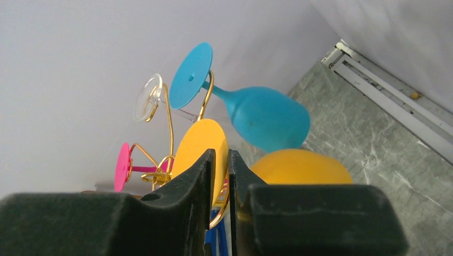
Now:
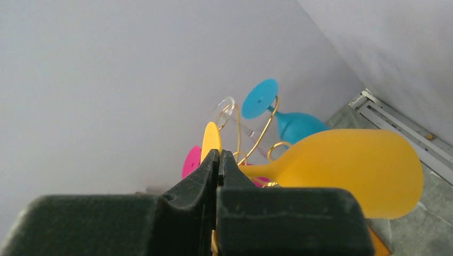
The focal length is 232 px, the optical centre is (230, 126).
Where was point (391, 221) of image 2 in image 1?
hidden
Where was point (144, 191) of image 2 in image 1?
[93, 188]
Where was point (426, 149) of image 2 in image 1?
[411, 112]
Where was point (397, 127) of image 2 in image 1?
[377, 86]
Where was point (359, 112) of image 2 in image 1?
[334, 69]
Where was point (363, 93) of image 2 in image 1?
[338, 45]
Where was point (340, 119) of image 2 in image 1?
[312, 80]
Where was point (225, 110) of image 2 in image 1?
[153, 93]
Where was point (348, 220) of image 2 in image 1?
on the gripper
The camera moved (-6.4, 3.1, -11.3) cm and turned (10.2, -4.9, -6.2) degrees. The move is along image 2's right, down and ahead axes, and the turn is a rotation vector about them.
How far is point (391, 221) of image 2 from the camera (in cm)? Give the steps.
Match in image 1: hidden, so can't triangulate
Estimated depth ≈ 44.5 cm
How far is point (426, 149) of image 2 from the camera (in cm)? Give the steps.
Match in image 1: (411, 112)
Lens distortion: small
With the camera's turn undone = (411, 112) rotated by (-10.2, 4.9, 6.2) degrees = (446, 177)
Shift in y = 177 - 149 = 28 px
Pixels from centre = 177 - 126 = 51 px
Depth = (focal length × move down - pixels from centre × move ahead) / shift = (232 × 3.1 - 51 × (-11.3)) / 28 = (719.2 - (-576.3)) / 28 = 1295.5 / 28 = 46.3 cm
